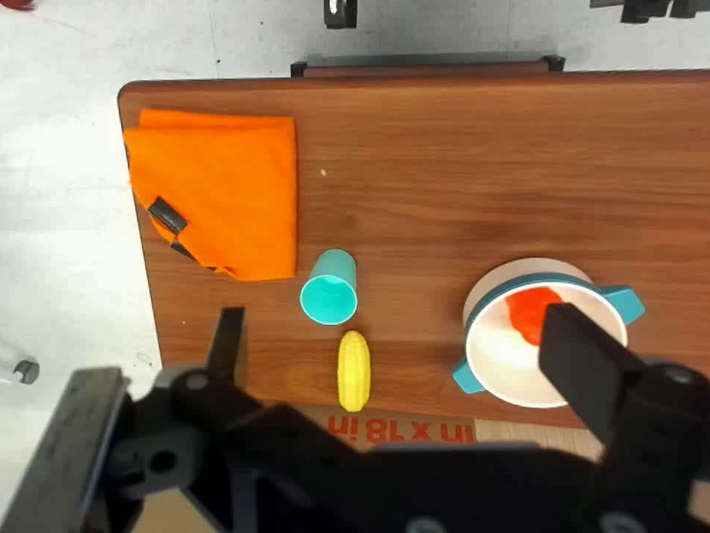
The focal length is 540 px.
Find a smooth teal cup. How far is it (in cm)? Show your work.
Location: (330, 297)
Edge pixels: (328, 250), (328, 324)
Apparent size = 324 − 250 = 74 px
Actual size ≈ 7.2 cm
Depth = focal length × actual size / apparent size = 540 × 7.2 / 74 = 52.5 cm
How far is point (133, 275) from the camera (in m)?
1.54
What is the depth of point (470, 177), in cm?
47.6
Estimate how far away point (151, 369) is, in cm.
169.3
